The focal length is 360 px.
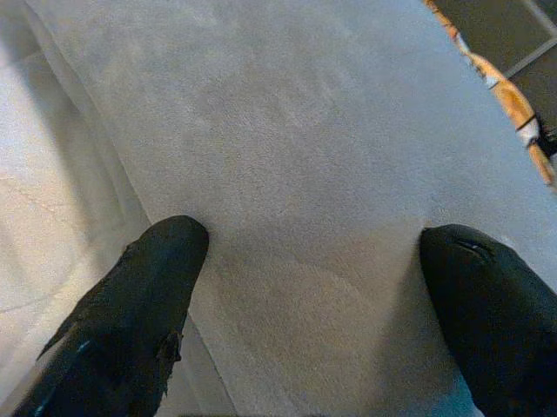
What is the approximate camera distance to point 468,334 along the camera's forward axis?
0.245 ft

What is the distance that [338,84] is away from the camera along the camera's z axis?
11.9cm

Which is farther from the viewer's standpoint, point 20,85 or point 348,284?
point 20,85

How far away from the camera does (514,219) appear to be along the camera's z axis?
111 mm

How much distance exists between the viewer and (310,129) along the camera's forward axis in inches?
4.36

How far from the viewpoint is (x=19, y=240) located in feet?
0.53

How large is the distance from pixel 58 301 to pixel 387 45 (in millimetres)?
174

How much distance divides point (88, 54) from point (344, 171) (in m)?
0.10

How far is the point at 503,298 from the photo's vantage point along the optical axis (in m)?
0.07

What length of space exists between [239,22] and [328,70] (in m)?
0.04

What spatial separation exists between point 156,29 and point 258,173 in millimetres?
69

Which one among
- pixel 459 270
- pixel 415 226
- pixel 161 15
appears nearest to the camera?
pixel 459 270

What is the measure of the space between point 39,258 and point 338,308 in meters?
0.14

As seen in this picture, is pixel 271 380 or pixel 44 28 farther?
pixel 44 28

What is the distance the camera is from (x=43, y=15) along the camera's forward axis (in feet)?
0.46

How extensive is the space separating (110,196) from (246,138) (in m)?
0.12

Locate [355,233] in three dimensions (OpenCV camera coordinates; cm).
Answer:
(2.0, 0.6, 10.0)

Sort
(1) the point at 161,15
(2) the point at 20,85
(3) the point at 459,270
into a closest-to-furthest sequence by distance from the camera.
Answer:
(3) the point at 459,270 → (1) the point at 161,15 → (2) the point at 20,85

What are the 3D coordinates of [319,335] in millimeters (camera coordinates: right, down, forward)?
(9, 32, 91)

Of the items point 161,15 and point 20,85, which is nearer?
point 161,15

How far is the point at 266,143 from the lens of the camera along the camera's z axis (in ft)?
0.36

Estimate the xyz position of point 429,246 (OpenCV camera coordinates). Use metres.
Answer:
(0.038, 0.009, 0.093)

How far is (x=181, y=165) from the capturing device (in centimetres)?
11.0
